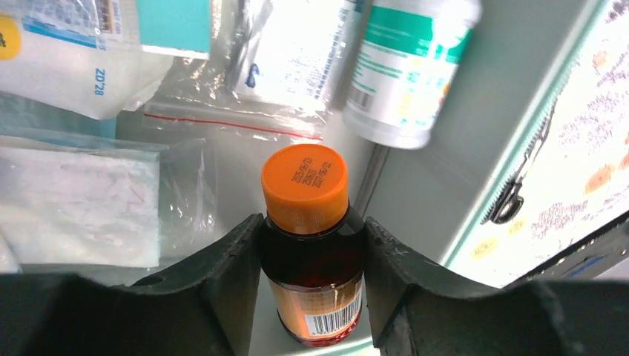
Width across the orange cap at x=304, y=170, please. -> Close to 27 millimetres.
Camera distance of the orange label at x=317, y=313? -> Close to 131 millimetres.
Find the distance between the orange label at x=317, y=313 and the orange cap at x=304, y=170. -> roughly 64 millimetres
